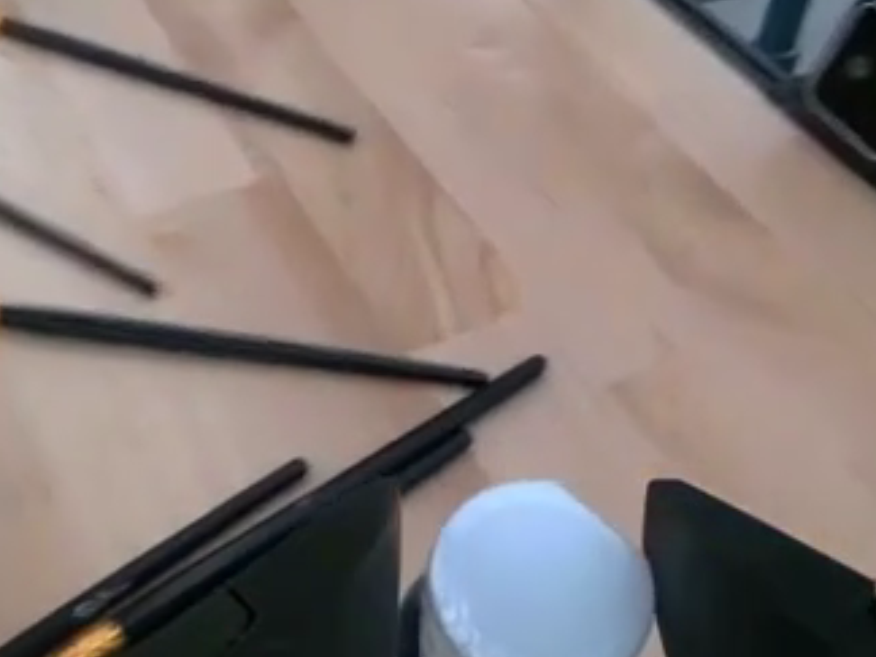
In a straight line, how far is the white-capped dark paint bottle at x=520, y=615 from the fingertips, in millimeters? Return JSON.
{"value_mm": 13}
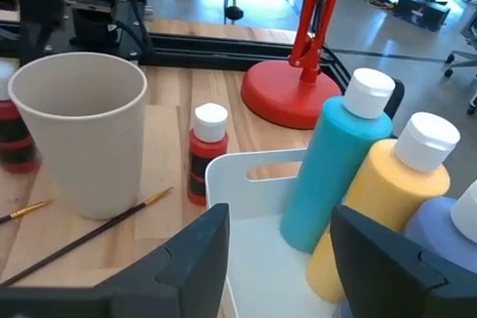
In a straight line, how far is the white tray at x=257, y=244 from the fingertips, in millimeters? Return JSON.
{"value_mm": 198}
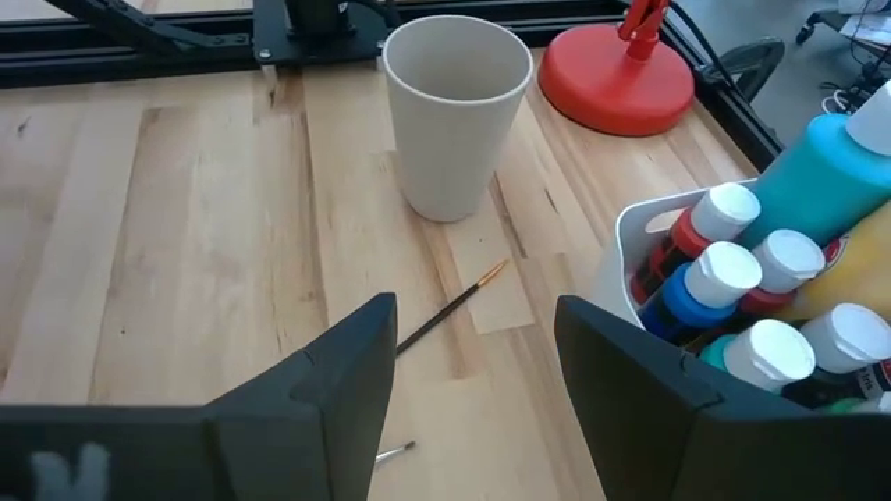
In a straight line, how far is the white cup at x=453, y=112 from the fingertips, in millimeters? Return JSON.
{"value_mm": 163}
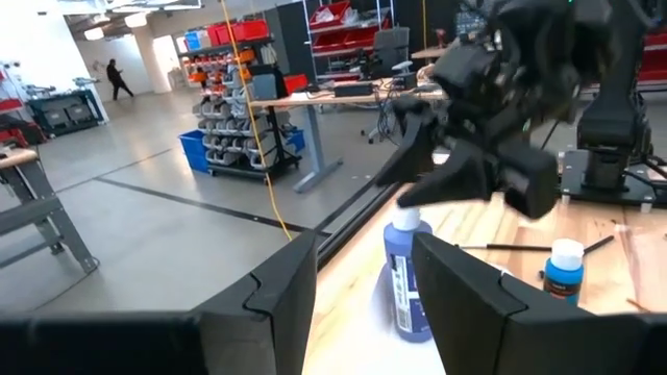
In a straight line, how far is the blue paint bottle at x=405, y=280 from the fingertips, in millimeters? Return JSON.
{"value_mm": 253}
